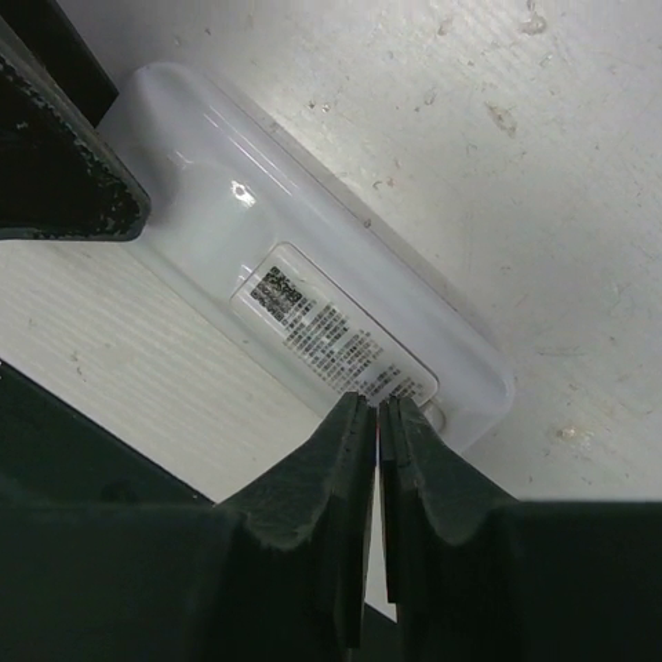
the white labelled battery cover at (251, 242) left/right of gripper = left
the white labelled battery cover at (251, 242) depth value = 6.0 inches
the QR-code label at (345, 348) horizontal offset from tool tip = left: 0.3 inches
